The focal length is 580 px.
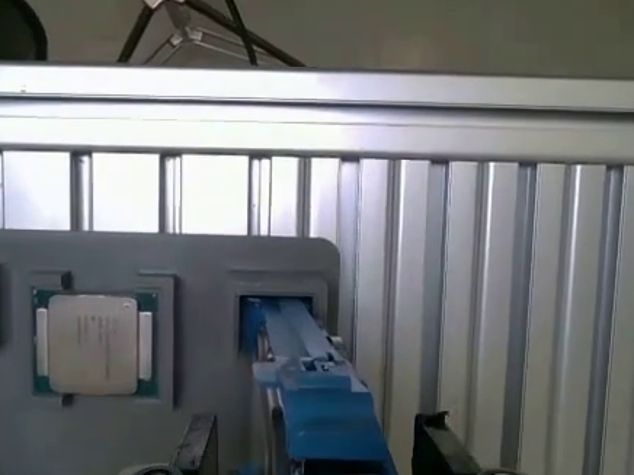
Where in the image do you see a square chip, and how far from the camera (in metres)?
(92, 342), 0.233 metres

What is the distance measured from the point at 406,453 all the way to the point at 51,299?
0.570 ft

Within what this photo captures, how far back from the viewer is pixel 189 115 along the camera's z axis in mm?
256

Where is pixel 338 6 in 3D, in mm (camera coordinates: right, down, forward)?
(38, -437, 1111)

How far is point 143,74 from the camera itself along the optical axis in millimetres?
252

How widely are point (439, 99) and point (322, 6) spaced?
0.921 m

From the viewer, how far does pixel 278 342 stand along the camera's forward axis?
17.8cm

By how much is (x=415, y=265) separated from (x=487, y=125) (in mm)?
72

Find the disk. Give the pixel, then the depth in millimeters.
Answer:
[307, 384], 135 millimeters

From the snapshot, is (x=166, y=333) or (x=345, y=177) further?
(x=345, y=177)

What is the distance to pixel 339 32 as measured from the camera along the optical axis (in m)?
1.111

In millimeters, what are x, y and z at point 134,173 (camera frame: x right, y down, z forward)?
(-82, -29, 254)

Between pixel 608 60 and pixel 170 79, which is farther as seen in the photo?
pixel 608 60

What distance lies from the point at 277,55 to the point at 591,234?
0.821 metres

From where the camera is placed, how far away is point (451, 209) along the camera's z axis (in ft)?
0.887

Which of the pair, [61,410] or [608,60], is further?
[608,60]

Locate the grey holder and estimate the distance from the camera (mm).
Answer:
(199, 268), 247 mm

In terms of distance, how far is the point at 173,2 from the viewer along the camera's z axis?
756 mm

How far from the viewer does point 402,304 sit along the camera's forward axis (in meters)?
0.267

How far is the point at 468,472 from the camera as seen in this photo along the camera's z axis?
12.2cm
